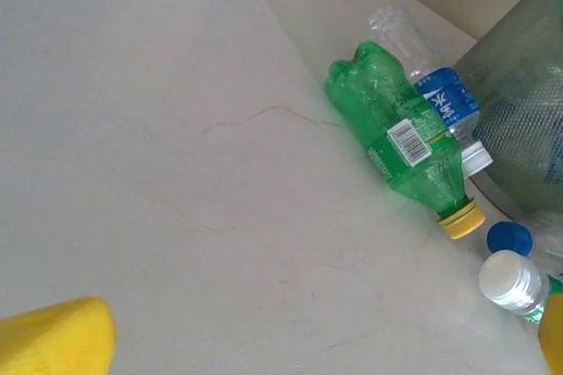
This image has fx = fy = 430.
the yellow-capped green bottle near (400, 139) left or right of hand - Right
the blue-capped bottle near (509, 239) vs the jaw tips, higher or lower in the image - Higher
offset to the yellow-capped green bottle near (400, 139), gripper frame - 5.4 cm right, 4.6 cm down, 20.9 cm forward
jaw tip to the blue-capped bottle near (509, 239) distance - 28.2 cm
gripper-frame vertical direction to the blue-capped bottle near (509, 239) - Down
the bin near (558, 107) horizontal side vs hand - Right
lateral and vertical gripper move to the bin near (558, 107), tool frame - 18.8 cm right, 3.7 cm down
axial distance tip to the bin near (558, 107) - 25.6 cm
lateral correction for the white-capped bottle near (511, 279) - Right
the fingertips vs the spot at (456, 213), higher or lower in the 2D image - Lower
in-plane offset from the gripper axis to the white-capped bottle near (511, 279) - 13.3 cm right, 13.5 cm down
